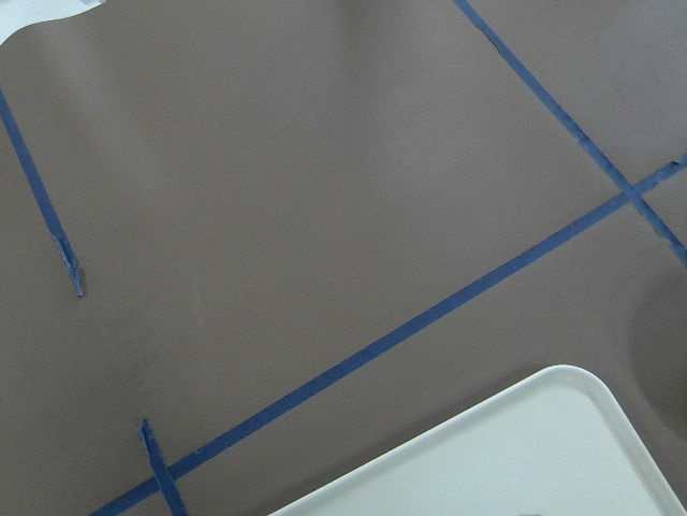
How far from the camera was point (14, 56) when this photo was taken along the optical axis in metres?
0.45

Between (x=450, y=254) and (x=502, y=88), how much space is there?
0.16 m

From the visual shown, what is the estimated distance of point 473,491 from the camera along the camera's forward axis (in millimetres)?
325

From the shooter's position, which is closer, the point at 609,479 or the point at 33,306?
the point at 609,479

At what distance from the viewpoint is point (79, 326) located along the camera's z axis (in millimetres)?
368

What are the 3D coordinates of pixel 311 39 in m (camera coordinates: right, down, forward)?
(-0.029, -0.196, 0.443)

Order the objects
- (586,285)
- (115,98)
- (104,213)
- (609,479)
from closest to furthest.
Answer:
(609,479) < (586,285) < (104,213) < (115,98)

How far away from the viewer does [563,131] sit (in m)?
0.41

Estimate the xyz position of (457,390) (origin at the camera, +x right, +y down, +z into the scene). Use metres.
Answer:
(0.079, 0.090, 0.346)

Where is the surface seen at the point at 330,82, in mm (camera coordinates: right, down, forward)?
(-12, -153, 428)

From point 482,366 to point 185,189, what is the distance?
0.868ft

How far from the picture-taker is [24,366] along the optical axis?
1.180ft

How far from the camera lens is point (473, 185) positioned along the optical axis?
39.5cm

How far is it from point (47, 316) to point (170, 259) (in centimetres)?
9.8

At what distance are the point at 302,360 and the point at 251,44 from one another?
0.28 metres

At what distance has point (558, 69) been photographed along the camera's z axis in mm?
426

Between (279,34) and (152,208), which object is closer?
(152,208)

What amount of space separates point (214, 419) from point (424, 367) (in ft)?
0.49

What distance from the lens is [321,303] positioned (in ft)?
1.21

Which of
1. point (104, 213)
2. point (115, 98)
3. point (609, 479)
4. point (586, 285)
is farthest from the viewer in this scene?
point (115, 98)

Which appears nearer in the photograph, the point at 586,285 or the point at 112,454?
the point at 112,454

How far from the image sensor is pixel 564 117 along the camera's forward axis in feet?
1.35

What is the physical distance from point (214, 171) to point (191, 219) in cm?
4.5
